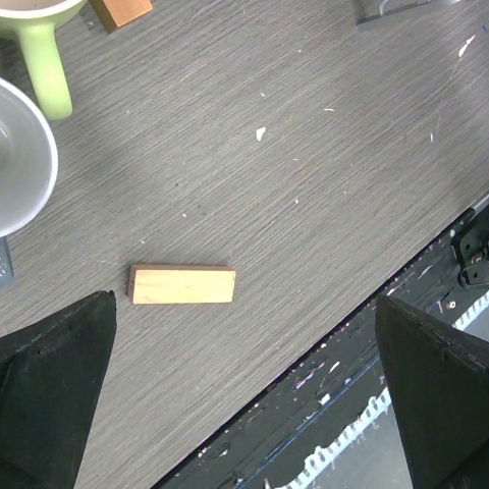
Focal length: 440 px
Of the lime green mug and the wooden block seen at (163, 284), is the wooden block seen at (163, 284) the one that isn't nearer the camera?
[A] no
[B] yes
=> B
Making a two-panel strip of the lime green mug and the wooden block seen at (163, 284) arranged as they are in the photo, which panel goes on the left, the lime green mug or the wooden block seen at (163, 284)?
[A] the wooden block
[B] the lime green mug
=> B
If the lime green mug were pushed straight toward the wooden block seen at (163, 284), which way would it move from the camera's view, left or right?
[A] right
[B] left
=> A
